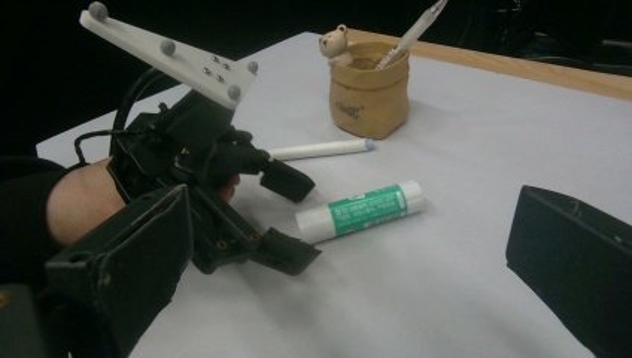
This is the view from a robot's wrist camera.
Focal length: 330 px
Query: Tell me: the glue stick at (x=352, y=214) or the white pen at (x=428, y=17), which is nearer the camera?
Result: glue stick
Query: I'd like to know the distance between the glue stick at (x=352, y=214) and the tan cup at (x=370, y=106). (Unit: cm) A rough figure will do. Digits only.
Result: 12
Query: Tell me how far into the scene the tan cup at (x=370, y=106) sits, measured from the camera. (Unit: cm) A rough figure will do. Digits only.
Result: 31
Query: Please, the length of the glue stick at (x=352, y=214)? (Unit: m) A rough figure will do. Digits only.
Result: 0.09
